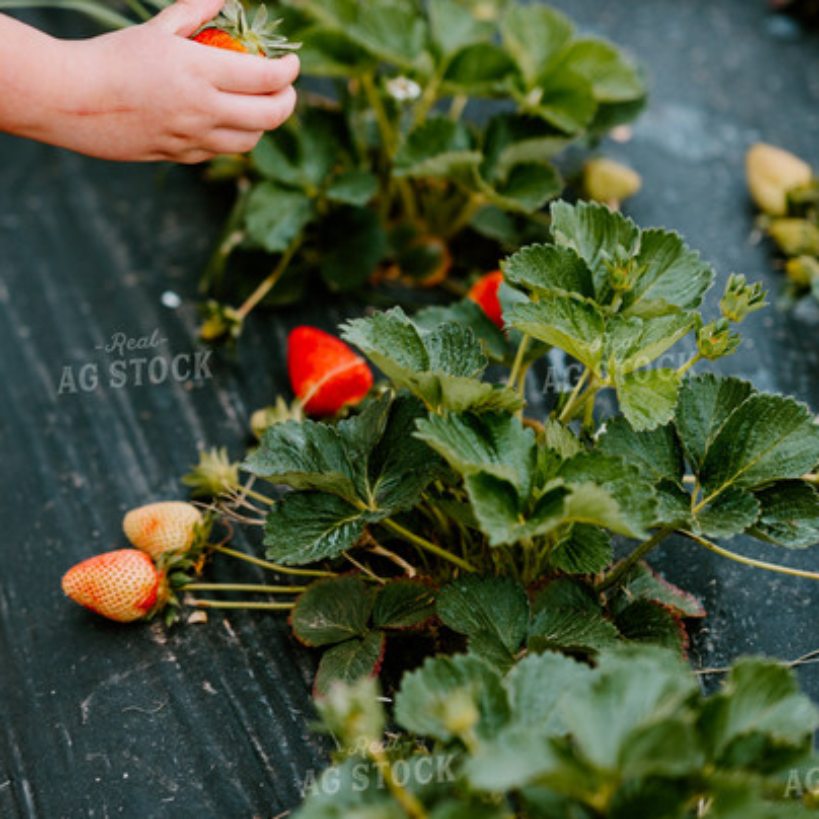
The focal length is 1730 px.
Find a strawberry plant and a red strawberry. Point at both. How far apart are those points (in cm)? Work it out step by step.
Strawberry plant: pixel (524, 477), depth: about 74.5 cm
Red strawberry: pixel (244, 33), depth: about 80.8 cm
Gap across the image: about 23.6 cm
Depth gap = 80.8 - 74.5 = 6.3 cm
Straight-line distance = sqrt(gap across the image^2 + depth gap^2) = sqrt(23.6^2 + 6.3^2) = 24.4 cm
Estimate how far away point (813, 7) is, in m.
1.16
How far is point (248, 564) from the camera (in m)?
0.89
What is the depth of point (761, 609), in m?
0.84
